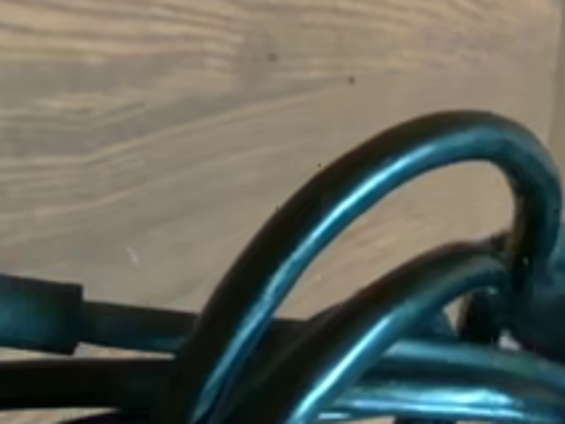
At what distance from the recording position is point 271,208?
0.481 metres

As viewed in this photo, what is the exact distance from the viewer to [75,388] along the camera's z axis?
0.109 m

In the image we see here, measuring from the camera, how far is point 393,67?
1.903 feet

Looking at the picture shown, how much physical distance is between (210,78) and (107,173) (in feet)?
0.268

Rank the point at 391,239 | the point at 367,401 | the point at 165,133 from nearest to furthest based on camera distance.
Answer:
the point at 367,401
the point at 165,133
the point at 391,239

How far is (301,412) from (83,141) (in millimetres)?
275

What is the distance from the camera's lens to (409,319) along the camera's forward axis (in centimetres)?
10.5

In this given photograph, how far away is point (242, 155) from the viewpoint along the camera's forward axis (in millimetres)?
448

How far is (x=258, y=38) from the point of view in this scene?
44.4 cm

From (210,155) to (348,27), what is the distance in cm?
14.7

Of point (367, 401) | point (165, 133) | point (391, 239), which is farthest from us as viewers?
point (391, 239)

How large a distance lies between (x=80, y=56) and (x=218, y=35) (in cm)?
9.2

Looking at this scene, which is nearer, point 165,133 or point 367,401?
point 367,401

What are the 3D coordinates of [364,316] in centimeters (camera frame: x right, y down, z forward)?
(0.9, 1.2, 10.1)

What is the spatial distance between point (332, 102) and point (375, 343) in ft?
1.399

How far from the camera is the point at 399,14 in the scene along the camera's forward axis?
0.575 m

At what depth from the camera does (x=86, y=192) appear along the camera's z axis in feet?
1.164

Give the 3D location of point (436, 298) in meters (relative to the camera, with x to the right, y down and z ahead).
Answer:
(0.018, 0.011, 0.109)

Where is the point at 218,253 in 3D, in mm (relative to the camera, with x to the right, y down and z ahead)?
(-34, 21, 443)

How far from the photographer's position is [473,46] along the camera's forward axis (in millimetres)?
690

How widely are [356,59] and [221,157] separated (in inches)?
5.63

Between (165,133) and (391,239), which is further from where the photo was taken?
(391,239)
